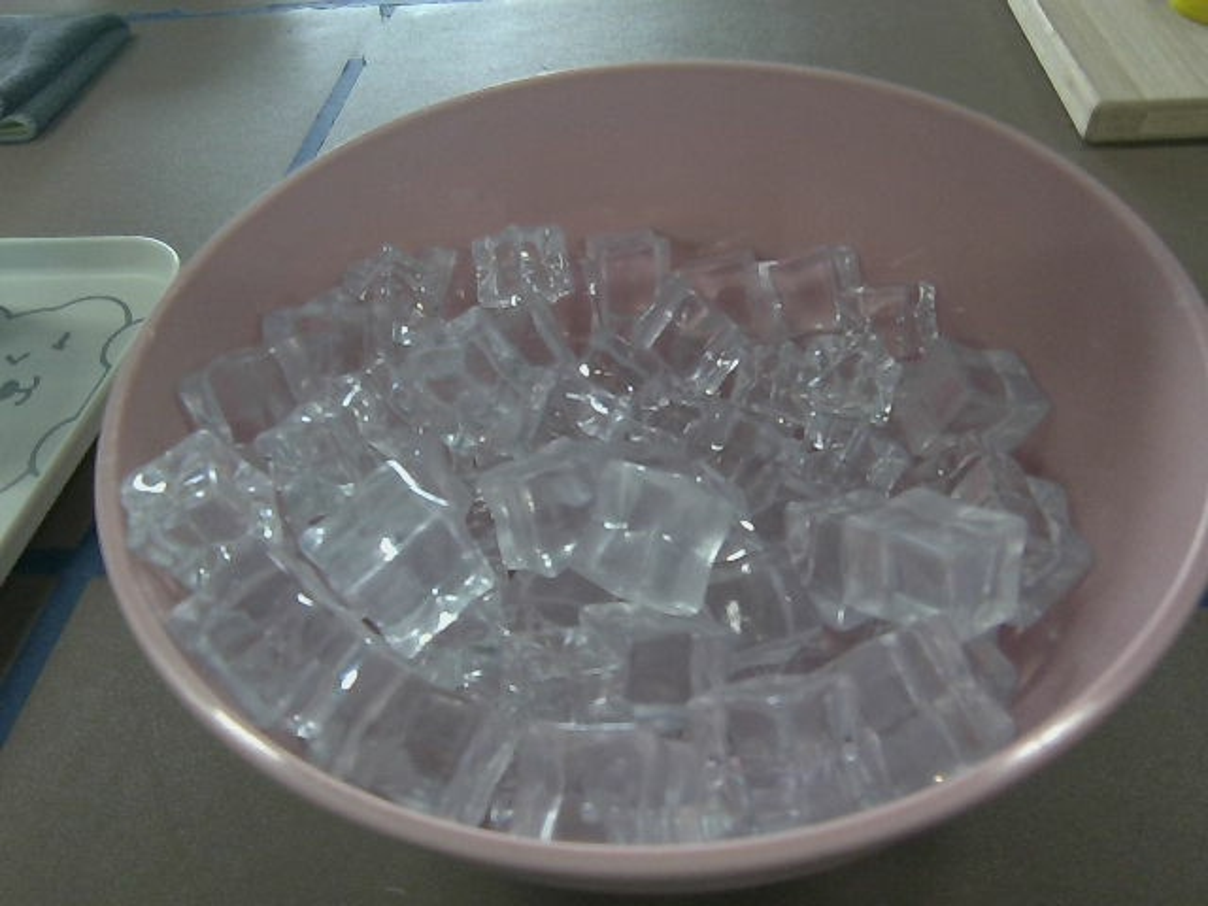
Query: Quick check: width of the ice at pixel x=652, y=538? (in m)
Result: 0.025 m
